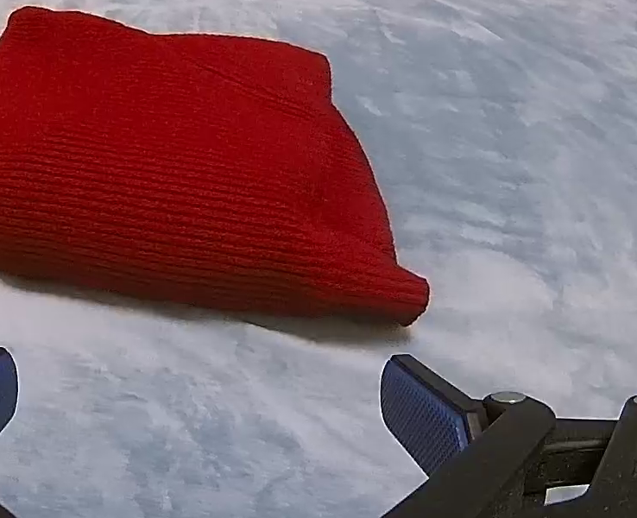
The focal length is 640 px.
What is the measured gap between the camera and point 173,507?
29.6cm

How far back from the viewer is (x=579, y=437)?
91mm

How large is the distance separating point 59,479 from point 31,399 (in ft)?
0.171

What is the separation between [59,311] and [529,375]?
0.930 ft

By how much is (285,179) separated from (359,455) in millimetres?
161

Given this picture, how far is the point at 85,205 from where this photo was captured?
1.143ft

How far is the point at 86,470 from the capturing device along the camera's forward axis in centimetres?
30.2

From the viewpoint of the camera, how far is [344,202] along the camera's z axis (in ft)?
1.341

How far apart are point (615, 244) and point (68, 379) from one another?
1.274ft

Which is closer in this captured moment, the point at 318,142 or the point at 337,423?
the point at 337,423

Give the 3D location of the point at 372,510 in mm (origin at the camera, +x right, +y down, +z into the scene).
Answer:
(30, 125, 308)

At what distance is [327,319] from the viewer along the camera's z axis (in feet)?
1.269

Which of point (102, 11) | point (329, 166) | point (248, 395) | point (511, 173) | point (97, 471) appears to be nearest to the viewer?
point (97, 471)

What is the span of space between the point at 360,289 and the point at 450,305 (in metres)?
0.081

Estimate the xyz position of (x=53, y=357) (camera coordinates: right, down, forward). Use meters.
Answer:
(-0.149, 0.058, 0.344)

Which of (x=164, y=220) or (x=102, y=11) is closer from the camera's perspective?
(x=164, y=220)

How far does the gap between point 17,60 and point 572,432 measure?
465 millimetres

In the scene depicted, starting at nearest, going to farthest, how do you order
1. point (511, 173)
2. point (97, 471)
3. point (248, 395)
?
point (97, 471) → point (248, 395) → point (511, 173)

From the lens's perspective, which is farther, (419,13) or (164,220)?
(419,13)

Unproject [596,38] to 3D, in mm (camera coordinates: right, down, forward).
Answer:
(344, -253, 698)

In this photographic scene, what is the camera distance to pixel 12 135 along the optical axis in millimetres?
370

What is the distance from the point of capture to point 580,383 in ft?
1.210

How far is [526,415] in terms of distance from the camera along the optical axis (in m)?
0.093
